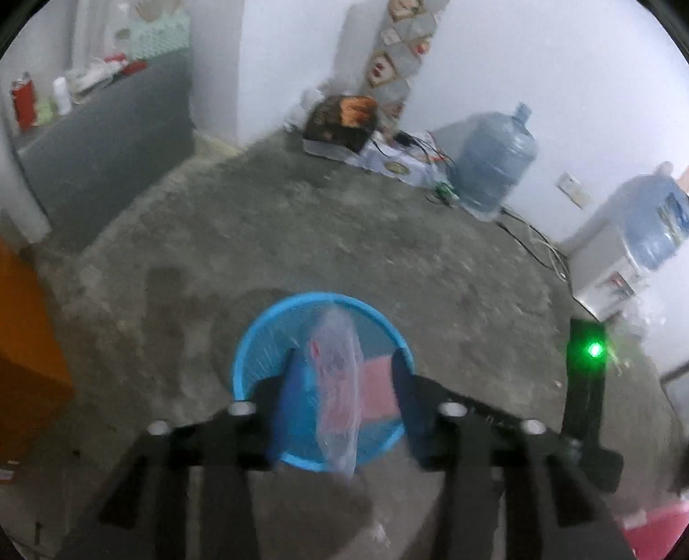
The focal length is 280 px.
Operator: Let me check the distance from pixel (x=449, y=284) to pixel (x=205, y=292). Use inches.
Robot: 25.2 in.
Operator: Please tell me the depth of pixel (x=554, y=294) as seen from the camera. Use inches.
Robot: 35.2 in.
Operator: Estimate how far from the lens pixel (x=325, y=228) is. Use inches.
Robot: 29.5 in.
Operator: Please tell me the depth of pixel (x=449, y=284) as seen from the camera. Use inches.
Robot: 29.8 in.
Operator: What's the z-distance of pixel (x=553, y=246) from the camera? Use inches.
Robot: 42.9 in.
